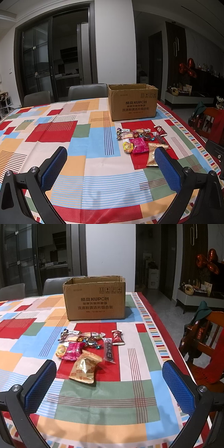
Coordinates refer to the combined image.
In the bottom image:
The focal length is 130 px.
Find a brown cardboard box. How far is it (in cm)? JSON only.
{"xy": [94, 298], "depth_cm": 46.9}
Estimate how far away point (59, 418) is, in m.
0.18
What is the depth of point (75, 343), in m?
0.34
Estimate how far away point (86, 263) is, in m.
1.44
